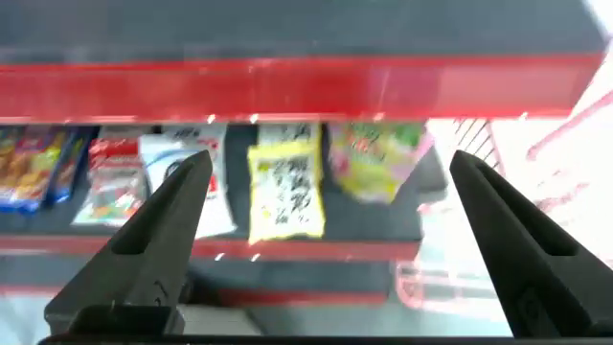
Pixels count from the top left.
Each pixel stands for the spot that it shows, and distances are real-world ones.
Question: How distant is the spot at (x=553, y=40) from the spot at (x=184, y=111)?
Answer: About 26.2 centimetres, straight-line.

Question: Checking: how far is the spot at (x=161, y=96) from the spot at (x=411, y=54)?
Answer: Around 17.9 centimetres.

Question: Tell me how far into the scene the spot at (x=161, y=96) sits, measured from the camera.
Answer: The depth is 22.9 centimetres.

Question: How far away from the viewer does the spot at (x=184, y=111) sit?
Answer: Looks like 23.9 centimetres.

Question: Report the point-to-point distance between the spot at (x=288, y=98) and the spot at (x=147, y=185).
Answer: It's about 38.4 centimetres.

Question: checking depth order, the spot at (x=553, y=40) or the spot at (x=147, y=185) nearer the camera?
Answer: The spot at (x=553, y=40), it seems.

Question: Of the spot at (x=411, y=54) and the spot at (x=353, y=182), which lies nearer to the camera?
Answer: The spot at (x=411, y=54) is in front.

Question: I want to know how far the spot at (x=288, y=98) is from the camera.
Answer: About 23.1 centimetres.

